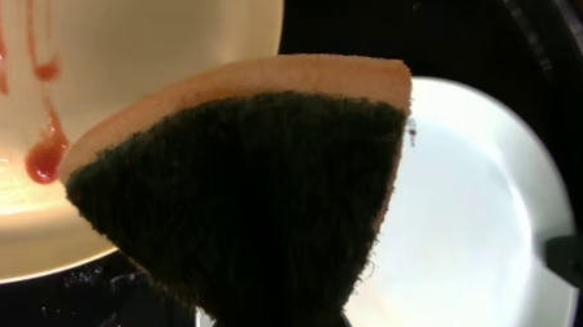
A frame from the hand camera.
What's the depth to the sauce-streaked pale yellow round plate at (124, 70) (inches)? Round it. 6 inches
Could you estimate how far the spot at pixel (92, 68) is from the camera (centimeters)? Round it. 15 centimeters
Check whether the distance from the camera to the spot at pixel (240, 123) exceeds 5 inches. no
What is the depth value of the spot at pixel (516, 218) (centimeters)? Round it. 22 centimeters
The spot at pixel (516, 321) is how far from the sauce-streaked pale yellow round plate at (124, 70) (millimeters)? 228 millimeters
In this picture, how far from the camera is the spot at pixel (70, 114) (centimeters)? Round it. 15 centimeters
